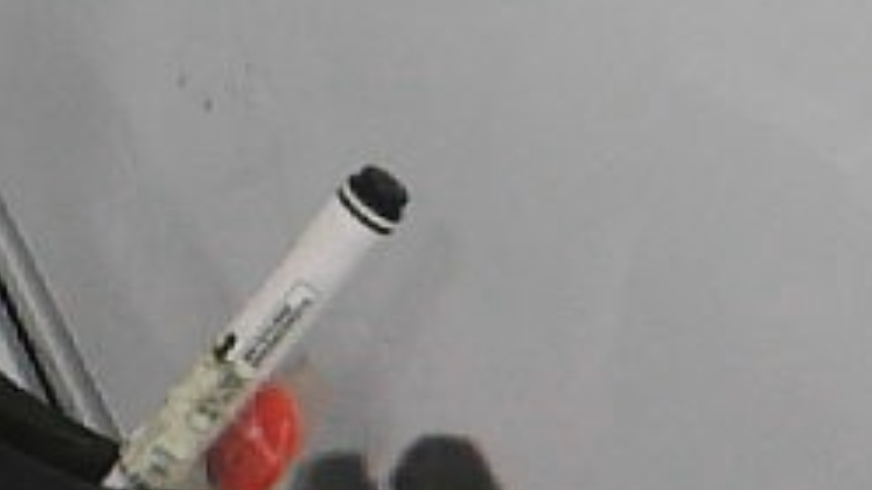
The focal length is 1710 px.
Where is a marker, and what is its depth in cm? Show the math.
Pixel: (166, 453)
Opposite edges: (146, 489), (399, 184)
Apparent size = √((399 − 146)² + (489 − 184)²) = 396 px
Real size ≈ 9.0 cm
Distance from the camera = focal length × real size / apparent size = 1710 × 9.0 / 396 = 38.9 cm
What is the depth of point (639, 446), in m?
0.35
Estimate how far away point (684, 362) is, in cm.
34.3
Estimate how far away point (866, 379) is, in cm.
30.5
